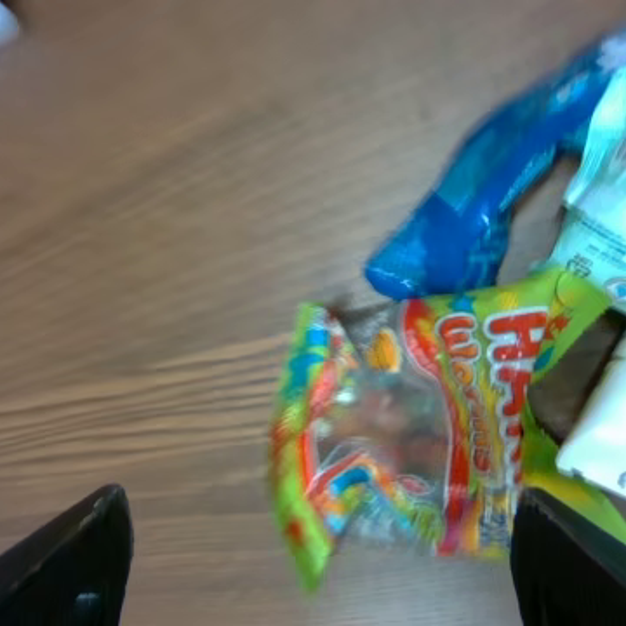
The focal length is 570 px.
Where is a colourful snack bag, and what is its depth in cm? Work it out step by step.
Position in the image: (411, 446)
Edge pixels: (427, 299), (459, 553)
Size in the image = sqrt((459 - 427)^2 + (553 - 299)^2) = 256 px
True size ≈ 10.9 cm
Depth = focal length * true size / size in the image = 570 * 10.9 / 256 = 24.3 cm
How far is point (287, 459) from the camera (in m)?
0.256
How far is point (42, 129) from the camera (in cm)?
32.6
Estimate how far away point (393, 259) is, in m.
0.253
